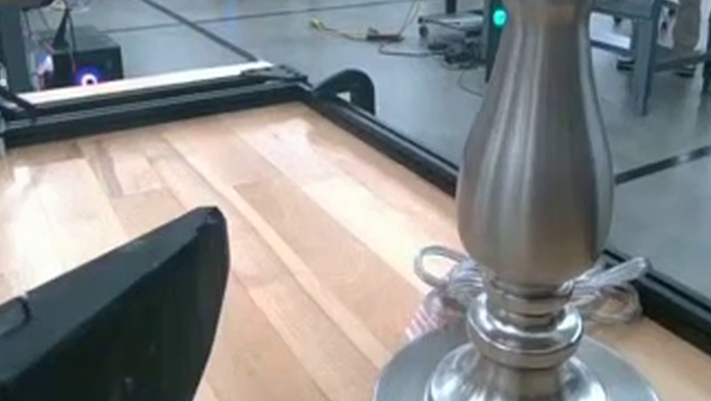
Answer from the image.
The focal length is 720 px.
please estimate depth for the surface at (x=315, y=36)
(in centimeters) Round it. 420
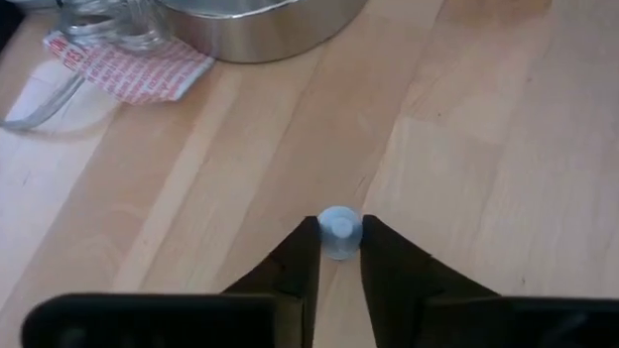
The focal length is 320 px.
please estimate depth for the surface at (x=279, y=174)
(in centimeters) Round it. 15
